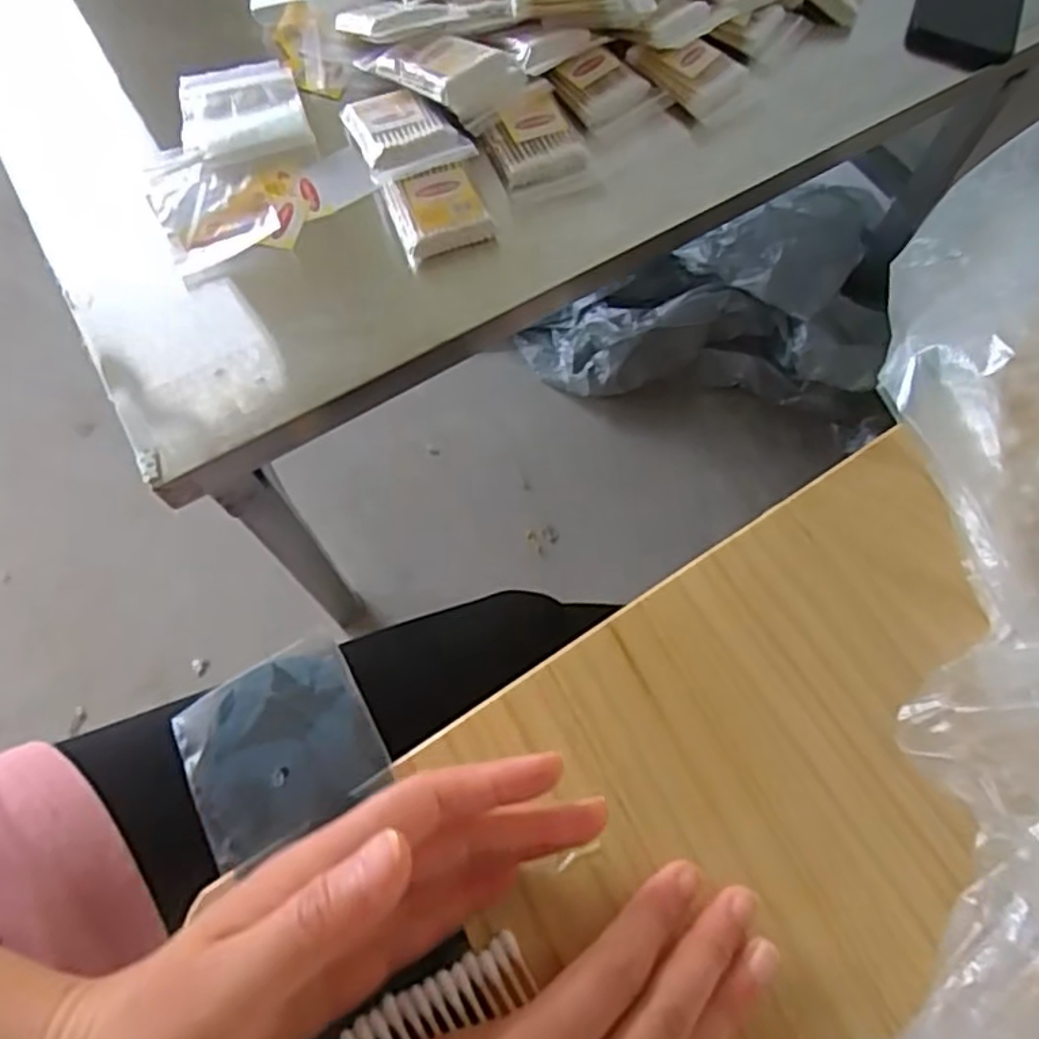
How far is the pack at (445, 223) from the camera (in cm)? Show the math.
Edge pixels: (394, 229), (480, 195)
Real span ≈ 5.8 cm
Span in the image = √((480 − 394)² + (229 − 195)²) = 92 px
Focal length ≈ 780 px
Distance from the camera = focal length × real span ÷ span in the image = 780 × 5.8 ÷ 92 = 49.2 cm
